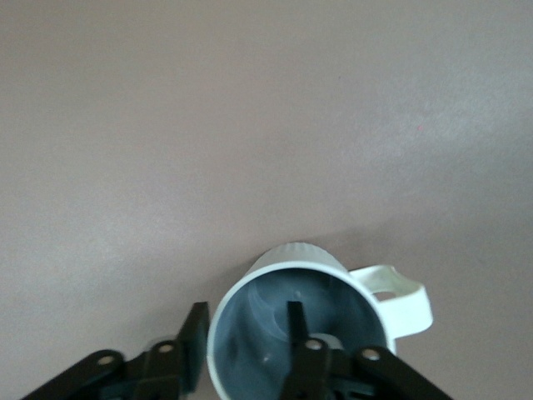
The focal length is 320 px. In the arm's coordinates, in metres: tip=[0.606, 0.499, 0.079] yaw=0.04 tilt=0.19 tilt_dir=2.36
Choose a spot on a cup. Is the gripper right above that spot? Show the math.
Cup: at (248, 345)
Going straight down, the gripper lands at: (261, 293)
Offset right in the image ~ -0.003 m
Offset up in the image ~ -0.021 m
Image right, in the arm's axes = (cos(yaw), sin(yaw)) = (cos(0.04), sin(0.04)) = (0.999, 0.040)
Image up, in the arm's axes = (-sin(yaw), cos(yaw)) = (-0.040, 0.999)
Move = offset right * image right + offset up * image up = -0.003 * (0.999, 0.040) + (-0.021) * (-0.040, 0.999) = (-0.002, -0.021) m
New position = tip + move = (0.606, 0.499) + (-0.002, -0.021) = (0.604, 0.478) m
Length of the move = sqrt((-0.002)**2 + (-0.021)**2) = 0.021 m
Lined up (within 0.02 m)? 0.021 >= 0.02, so no
